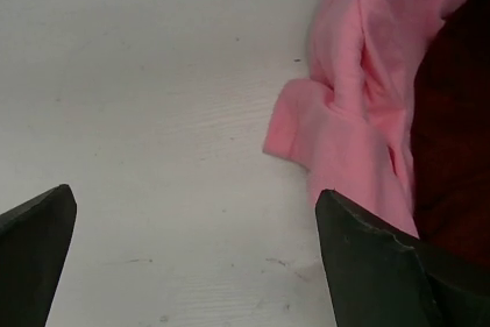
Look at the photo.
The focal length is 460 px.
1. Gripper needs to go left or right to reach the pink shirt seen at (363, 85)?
right
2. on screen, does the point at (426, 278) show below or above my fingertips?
below
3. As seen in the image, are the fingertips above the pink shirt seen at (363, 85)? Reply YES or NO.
NO
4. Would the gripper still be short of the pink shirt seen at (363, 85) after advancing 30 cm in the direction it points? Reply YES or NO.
NO
